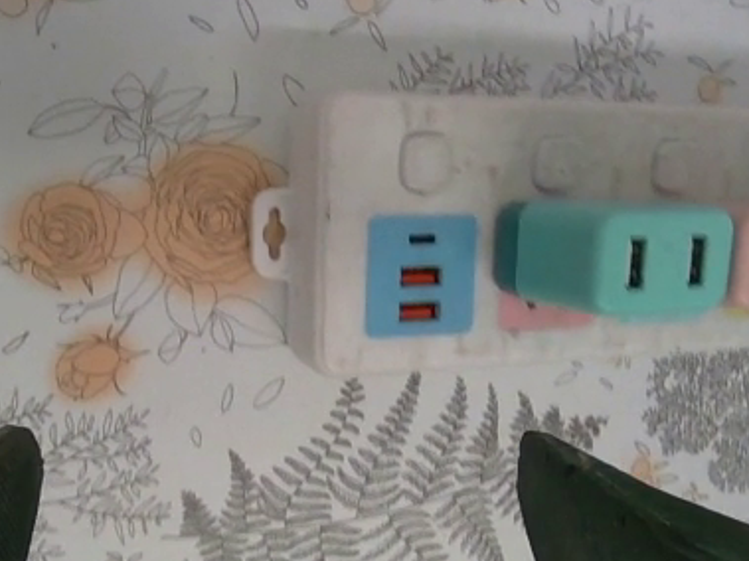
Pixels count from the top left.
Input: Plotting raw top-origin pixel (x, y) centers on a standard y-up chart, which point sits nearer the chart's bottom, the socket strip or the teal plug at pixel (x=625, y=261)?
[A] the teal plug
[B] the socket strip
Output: B
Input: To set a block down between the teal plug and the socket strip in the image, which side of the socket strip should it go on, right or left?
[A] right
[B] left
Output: A
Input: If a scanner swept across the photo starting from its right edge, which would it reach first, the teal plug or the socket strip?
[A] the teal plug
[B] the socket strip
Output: A
